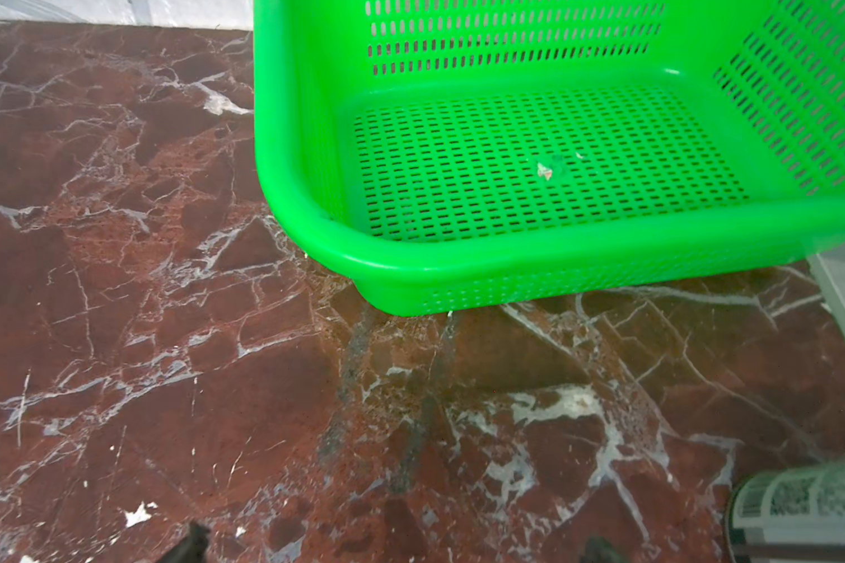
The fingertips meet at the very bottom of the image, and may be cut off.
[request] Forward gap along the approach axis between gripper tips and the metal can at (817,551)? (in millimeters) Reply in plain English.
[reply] The axial distance from the jaws to the metal can at (817,551) is 34 mm.
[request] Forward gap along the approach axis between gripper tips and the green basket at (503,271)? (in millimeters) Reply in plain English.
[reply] The axial distance from the jaws to the green basket at (503,271) is 71 mm.
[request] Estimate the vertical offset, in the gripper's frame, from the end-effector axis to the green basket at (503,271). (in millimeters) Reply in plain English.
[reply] The gripper's vertical error to the green basket at (503,271), expressed in its own frame, is 45 mm up.
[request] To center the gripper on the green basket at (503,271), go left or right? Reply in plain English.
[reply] In this image, the green basket at (503,271) sits on the gripper's right.
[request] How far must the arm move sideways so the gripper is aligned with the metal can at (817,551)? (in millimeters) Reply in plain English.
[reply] The lateral move that lines the hand up with the metal can at (817,551) is 170 mm to the right.
